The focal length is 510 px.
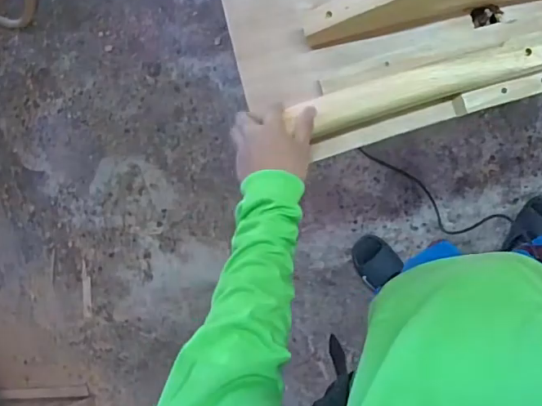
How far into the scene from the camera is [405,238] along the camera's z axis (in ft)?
4.555

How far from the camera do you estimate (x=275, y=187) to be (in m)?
0.564

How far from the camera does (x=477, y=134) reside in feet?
4.477

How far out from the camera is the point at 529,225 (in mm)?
1325

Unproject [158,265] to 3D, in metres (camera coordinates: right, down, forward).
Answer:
(-0.362, 0.192, 1.560)

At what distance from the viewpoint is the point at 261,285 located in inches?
19.74

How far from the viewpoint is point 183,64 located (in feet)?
5.145

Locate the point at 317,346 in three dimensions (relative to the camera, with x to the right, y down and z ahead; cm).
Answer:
(12.5, 42.2, 144.8)

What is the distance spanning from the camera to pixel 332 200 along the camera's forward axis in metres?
1.433

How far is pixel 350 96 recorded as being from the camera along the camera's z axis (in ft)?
2.040

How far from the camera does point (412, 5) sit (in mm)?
635

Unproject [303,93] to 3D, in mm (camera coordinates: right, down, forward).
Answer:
(41, -147, 670)
